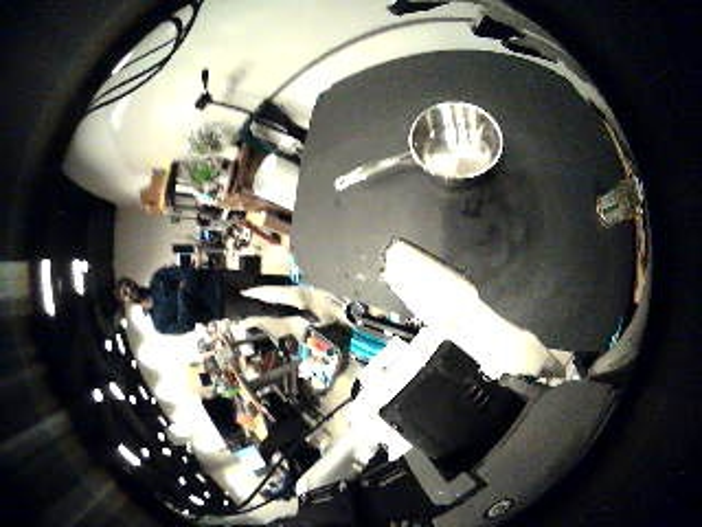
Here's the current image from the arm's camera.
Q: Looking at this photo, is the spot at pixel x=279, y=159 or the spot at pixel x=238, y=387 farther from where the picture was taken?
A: the spot at pixel x=238, y=387
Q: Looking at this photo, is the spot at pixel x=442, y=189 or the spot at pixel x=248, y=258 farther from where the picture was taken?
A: the spot at pixel x=248, y=258
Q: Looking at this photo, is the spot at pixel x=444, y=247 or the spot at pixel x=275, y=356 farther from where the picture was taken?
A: the spot at pixel x=275, y=356
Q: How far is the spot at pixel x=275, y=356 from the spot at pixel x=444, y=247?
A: 2.994m
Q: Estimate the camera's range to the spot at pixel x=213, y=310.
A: 1.003m
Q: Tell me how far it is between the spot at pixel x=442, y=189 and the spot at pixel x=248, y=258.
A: 2.782m
